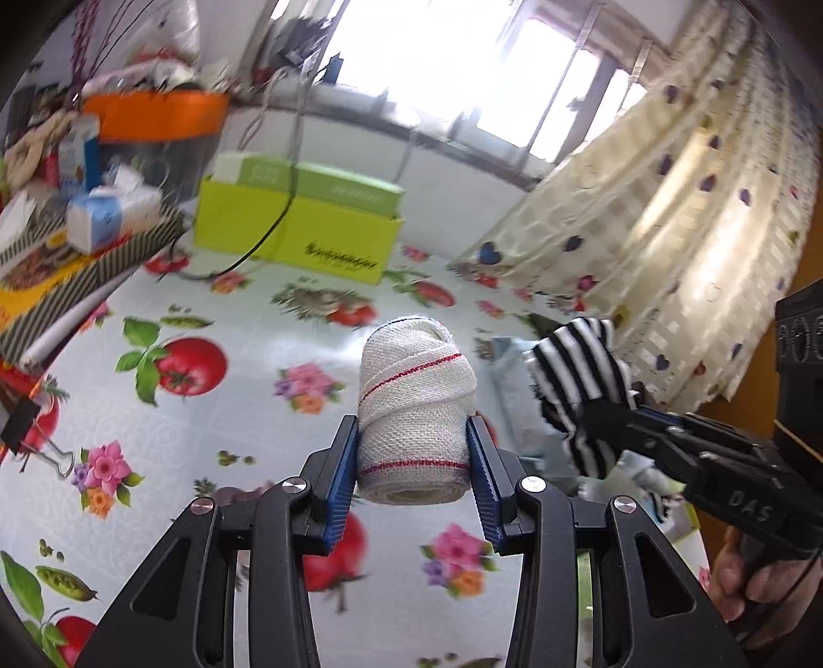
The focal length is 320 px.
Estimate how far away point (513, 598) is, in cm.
15.9
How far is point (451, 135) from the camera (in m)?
0.476
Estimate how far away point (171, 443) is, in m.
0.160
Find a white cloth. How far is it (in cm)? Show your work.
Position in the image: (418, 384)
Endpoints: (358, 409), (475, 411)
Apparent size = sqrt((475 - 358)^2 + (411 - 409)^2) = 117 px
Actual size: about 4.4 cm
Distance = focal length * actual size / apparent size = 320 * 4.4 / 117 = 12.0 cm
